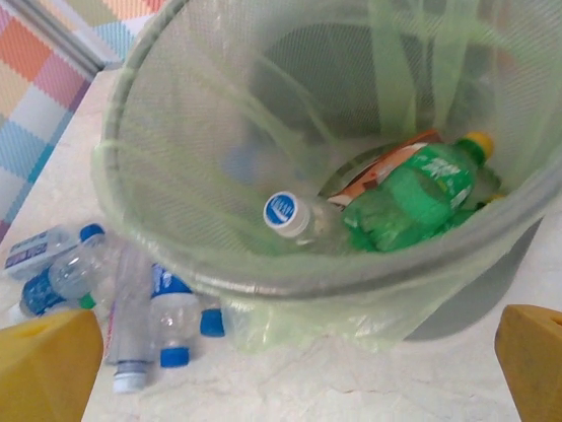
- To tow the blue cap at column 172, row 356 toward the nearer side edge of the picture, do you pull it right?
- no
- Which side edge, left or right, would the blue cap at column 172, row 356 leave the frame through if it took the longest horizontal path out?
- right
